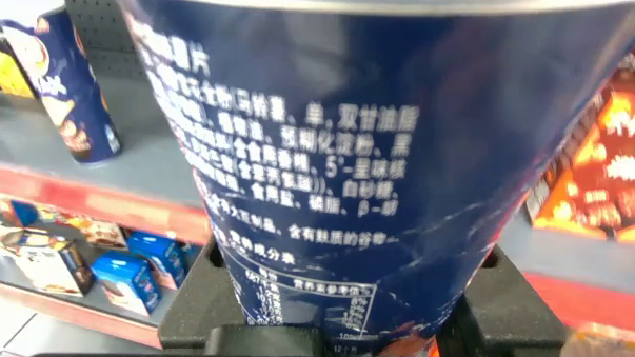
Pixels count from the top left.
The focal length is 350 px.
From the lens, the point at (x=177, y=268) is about 72.6 cm away.
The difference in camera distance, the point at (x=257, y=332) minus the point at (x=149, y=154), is -42.1 cm.
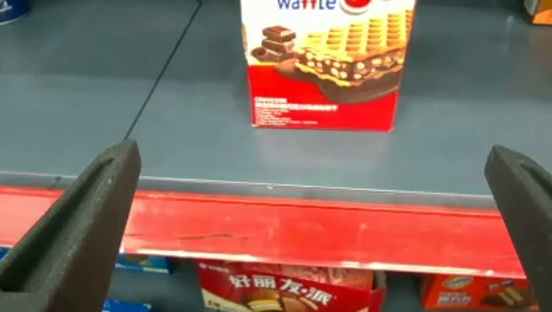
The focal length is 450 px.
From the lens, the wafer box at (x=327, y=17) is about 25.3 cm away.
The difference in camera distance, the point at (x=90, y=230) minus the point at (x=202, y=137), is -21.0 cm.
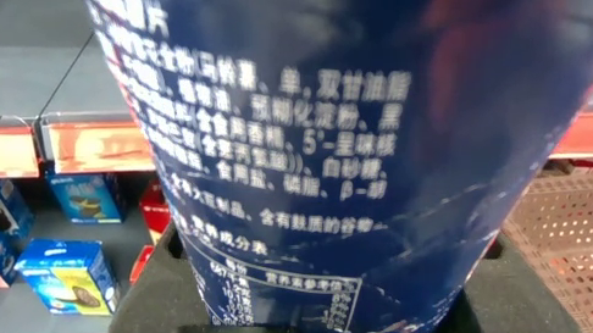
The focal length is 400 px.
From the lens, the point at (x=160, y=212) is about 60.5 cm away.
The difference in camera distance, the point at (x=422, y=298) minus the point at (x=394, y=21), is 3.2 cm.
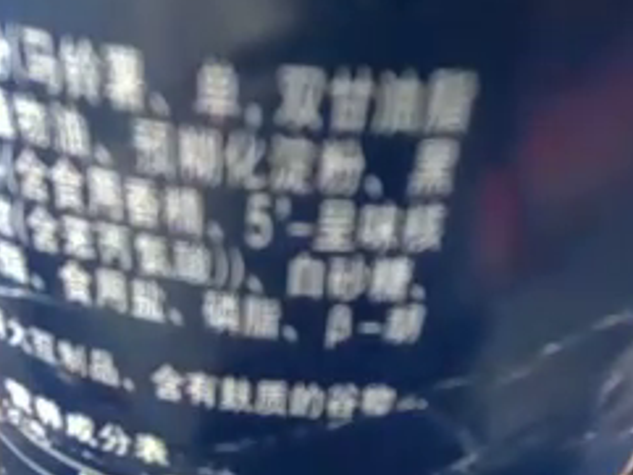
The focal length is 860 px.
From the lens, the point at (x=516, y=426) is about 5.5 cm away.
